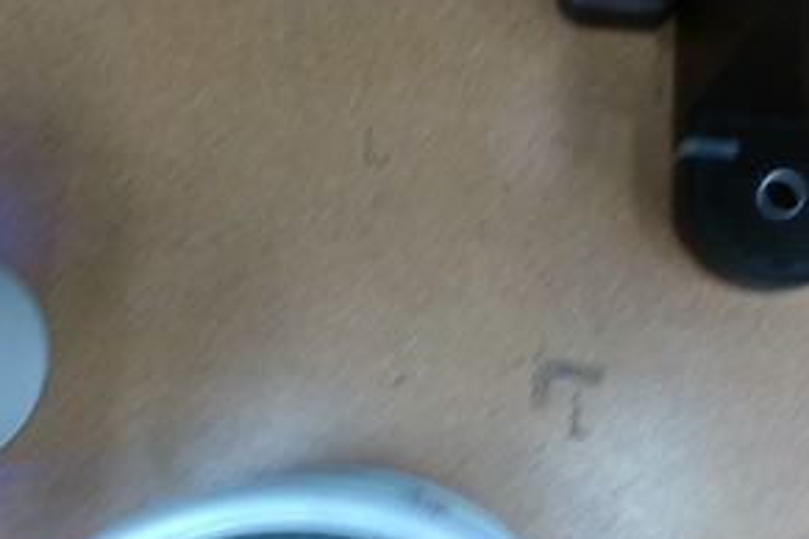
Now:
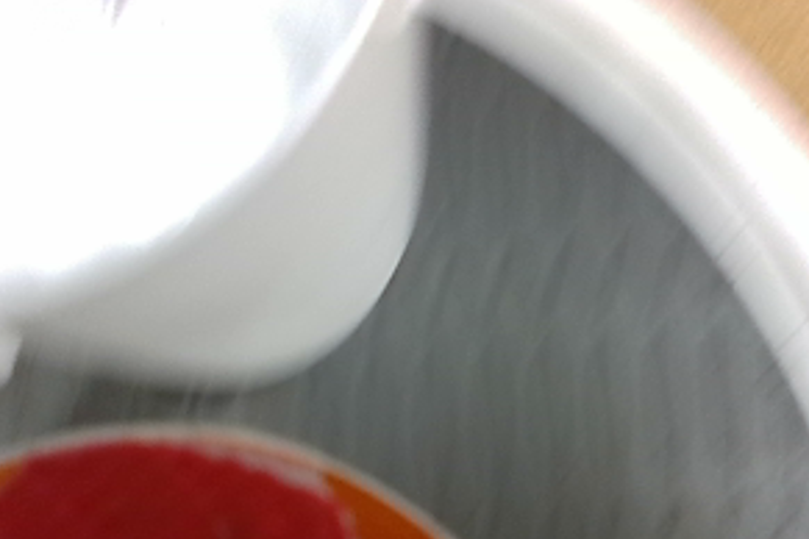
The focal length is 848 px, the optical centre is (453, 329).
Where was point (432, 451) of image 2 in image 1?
out of view
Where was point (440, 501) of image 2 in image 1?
out of view
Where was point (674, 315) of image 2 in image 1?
out of view
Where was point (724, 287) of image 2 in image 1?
out of view
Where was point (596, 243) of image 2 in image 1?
out of view
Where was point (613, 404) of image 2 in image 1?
out of view
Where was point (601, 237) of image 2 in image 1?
out of view
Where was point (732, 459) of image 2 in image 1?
out of view
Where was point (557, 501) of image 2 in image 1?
out of view
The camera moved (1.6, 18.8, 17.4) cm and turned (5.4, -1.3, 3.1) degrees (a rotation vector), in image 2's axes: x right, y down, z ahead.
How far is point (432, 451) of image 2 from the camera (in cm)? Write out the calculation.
Match in image 1: out of view, so can't triangulate
Estimated depth: about 14.6 cm
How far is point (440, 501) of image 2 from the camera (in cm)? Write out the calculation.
Match in image 1: out of view, so can't triangulate
Estimated depth: about 14.4 cm
